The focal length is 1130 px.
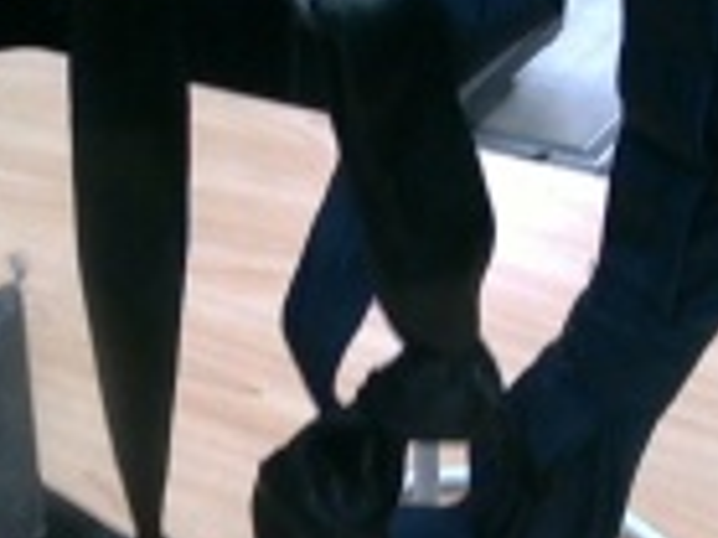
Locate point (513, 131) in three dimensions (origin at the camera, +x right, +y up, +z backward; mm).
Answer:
(267, 234, -1937)

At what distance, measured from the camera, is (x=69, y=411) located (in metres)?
0.371

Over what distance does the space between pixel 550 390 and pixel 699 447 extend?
0.197 metres

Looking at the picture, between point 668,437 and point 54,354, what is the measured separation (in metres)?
0.211

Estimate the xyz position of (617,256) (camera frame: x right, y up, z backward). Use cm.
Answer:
(3.6, 0.2, -15.5)

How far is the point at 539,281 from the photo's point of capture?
42.2 cm

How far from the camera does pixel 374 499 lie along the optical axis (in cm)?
15.2

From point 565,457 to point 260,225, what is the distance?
31.0 centimetres

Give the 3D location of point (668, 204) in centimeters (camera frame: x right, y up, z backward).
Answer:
(4.0, 0.8, -14.5)

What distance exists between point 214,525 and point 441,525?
0.505 feet

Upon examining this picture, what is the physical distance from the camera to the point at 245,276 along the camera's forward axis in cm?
43.3

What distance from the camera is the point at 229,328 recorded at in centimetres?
40.5

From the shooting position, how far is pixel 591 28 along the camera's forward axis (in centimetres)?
228.0

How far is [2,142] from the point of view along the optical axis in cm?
53.7

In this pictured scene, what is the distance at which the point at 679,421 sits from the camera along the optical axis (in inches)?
13.92

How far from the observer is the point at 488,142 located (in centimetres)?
190.6
